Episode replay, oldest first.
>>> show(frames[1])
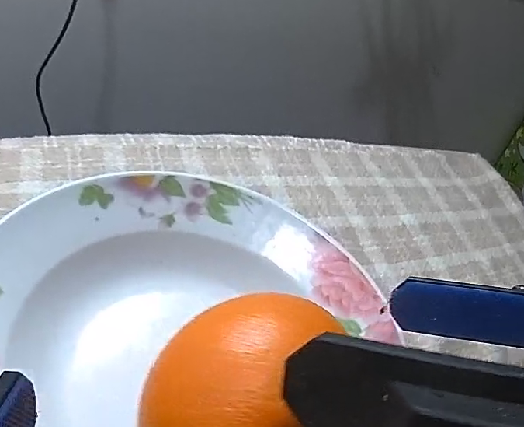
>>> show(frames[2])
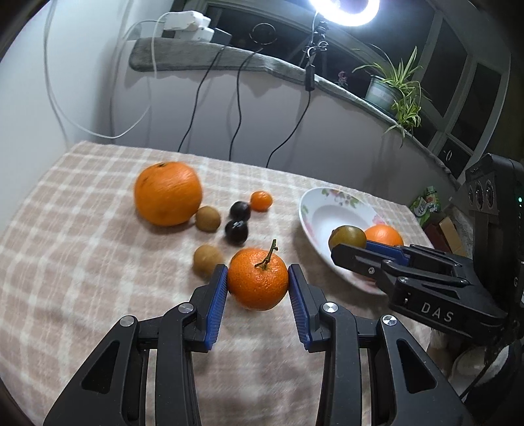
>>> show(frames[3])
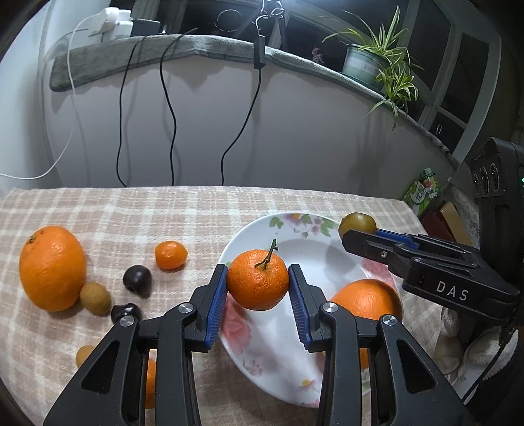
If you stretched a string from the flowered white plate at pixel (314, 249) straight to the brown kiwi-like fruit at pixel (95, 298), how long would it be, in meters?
~0.204 metres
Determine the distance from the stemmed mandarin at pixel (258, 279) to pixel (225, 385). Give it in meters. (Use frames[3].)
~0.090 metres
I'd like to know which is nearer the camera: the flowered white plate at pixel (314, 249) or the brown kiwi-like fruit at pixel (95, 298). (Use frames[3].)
the brown kiwi-like fruit
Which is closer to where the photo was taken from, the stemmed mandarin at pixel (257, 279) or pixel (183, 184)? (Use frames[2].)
the stemmed mandarin at pixel (257, 279)
